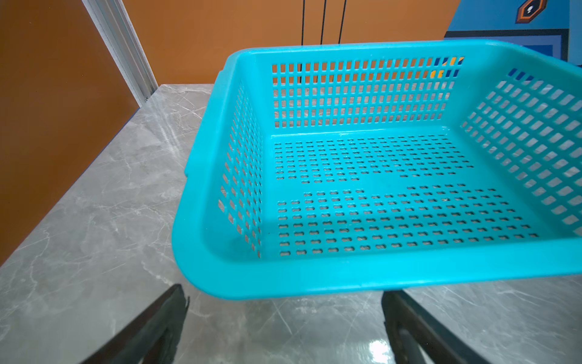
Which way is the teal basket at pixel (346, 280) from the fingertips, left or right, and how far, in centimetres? 2.3 to the right
